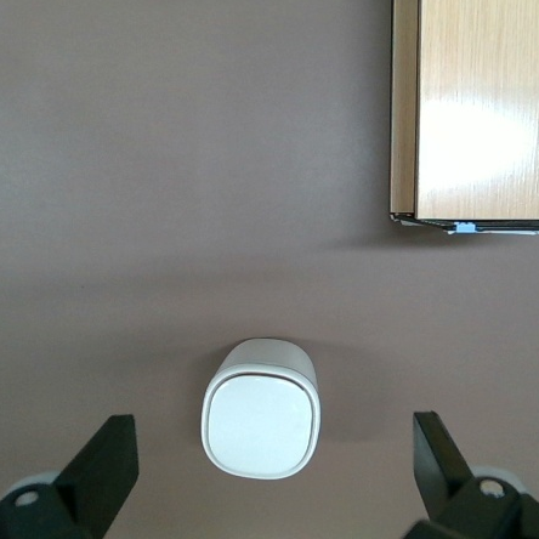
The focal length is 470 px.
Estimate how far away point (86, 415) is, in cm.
66.4
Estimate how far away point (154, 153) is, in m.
0.627
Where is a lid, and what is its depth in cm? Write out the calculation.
Position in the image: (261, 424)
Endpoints: (203, 421), (317, 430)
Apparent span = sqrt((317 - 203)^2 + (430 - 421)^2) = 114 px
Physical span: about 12.9 cm
Distance = focal length * physical span / apparent span = 470 * 12.9 / 114 = 53.2 cm
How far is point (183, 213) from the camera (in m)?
0.636
